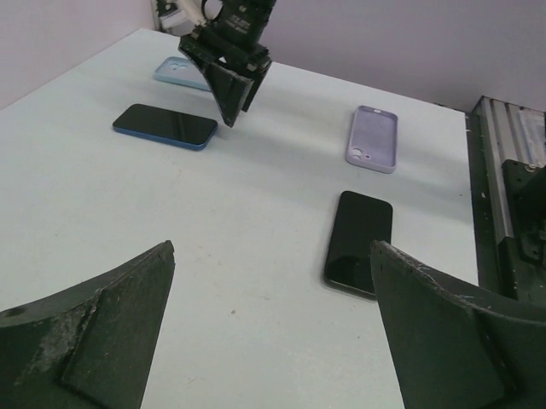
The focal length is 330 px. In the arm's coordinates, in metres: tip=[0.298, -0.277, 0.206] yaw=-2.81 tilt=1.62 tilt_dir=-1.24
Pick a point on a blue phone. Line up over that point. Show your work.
Blue phone: at (162, 125)
Going straight down, the gripper lands at: (256, 375)
Error right in the image ≈ -0.154 m
Error up in the image ≈ 0.342 m
Image right, in the arm's axes = (cos(yaw), sin(yaw)) = (cos(-2.81), sin(-2.81)) = (-0.946, -0.326)
Image up, in the arm's axes = (-sin(yaw), cos(yaw)) = (0.326, -0.946)
Move = error right × image right + error up × image up = -0.154 × (-0.946, -0.326) + 0.342 × (0.326, -0.946) = (0.257, -0.273) m
New position = tip + move = (0.298, -0.277) + (0.257, -0.273) = (0.555, -0.550) m
Length of the move = √(0.257² + (-0.273)²) = 0.375 m
Lined up already (within 0.02 m)? 0.375 ≥ 0.02, so no
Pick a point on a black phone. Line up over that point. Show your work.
Black phone: at (363, 221)
Going straight down, the gripper lands at: (256, 375)
Error right in the image ≈ 0.127 m
Error up in the image ≈ 0.177 m
Image right, in the arm's axes = (cos(yaw), sin(yaw)) = (cos(-2.81), sin(-2.81)) = (-0.946, -0.326)
Image up, in the arm's axes = (-sin(yaw), cos(yaw)) = (0.326, -0.946)
Move = error right × image right + error up × image up = 0.127 × (-0.946, -0.326) + 0.177 × (0.326, -0.946) = (-0.062, -0.209) m
New position = tip + move = (0.298, -0.277) + (-0.062, -0.209) = (0.236, -0.486) m
Length of the move = √((-0.062)² + (-0.209)²) = 0.218 m
Lined up already (within 0.02 m)? 0.218 ≥ 0.02, so no
